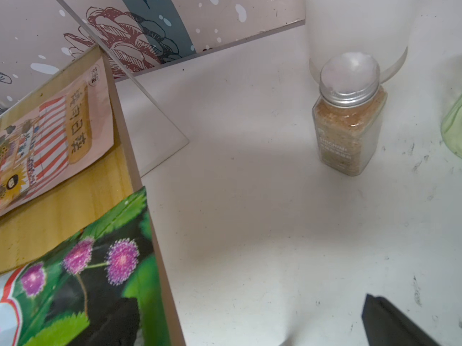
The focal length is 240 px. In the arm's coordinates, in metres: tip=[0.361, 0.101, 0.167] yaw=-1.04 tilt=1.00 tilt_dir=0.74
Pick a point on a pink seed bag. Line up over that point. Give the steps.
Pink seed bag: pixel (17, 161)
Spot straight below the gripper: (302, 312)
Offset right in the image ≈ -0.195 m
Offset up in the image ≈ 0.096 m
Image right, in the arm's axes = (cos(yaw), sin(yaw)) = (cos(-1.04), sin(-1.04)) = (0.506, -0.862)
Image up, in the arm's axes = (-sin(yaw), cos(yaw)) = (0.862, 0.506)
Move = offset right × image right + offset up × image up = -0.195 × (0.506, -0.862) + 0.096 × (0.862, 0.506) = (-0.016, 0.217) m
Target = tip + move = (0.361, 0.101) + (-0.016, 0.217) = (0.345, 0.318) m
Distance to move = √((-0.016)² + 0.217²) = 0.218 m
Lined up already (within 0.02 m)? 0.218 ≥ 0.02, so no
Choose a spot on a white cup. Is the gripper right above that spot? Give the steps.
White cup: pixel (357, 10)
Spot straight below the gripper: (302, 312)
Offset right in the image ≈ 0.084 m
Offset up in the image ≈ 0.218 m
Image right, in the arm's axes = (cos(yaw), sin(yaw)) = (cos(-1.04), sin(-1.04)) = (0.506, -0.862)
Image up, in the arm's axes = (-sin(yaw), cos(yaw)) = (0.862, 0.506)
Move = offset right × image right + offset up × image up = 0.084 × (0.506, -0.862) + 0.218 × (0.862, 0.506) = (0.230, 0.038) m
Target = tip + move = (0.361, 0.101) + (0.230, 0.038) = (0.591, 0.139) m
Distance to move = √(0.230² + 0.038²) = 0.233 m
Lined up (within 0.02 m)? 0.233 ≥ 0.02, so no
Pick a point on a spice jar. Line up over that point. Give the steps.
Spice jar: pixel (347, 116)
Spot straight below the gripper: (302, 312)
Offset right in the image ≈ 0.060 m
Offset up in the image ≈ 0.128 m
Image right, in the arm's axes = (cos(yaw), sin(yaw)) = (cos(-1.04), sin(-1.04)) = (0.506, -0.862)
Image up, in the arm's axes = (-sin(yaw), cos(yaw)) = (0.862, 0.506)
Move = offset right × image right + offset up × image up = 0.060 × (0.506, -0.862) + 0.128 × (0.862, 0.506) = (0.141, 0.013) m
Target = tip + move = (0.361, 0.101) + (0.141, 0.013) = (0.502, 0.114) m
Distance to move = √(0.141² + 0.013²) = 0.142 m
Lined up already (within 0.02 m)? 0.142 ≥ 0.02, so no
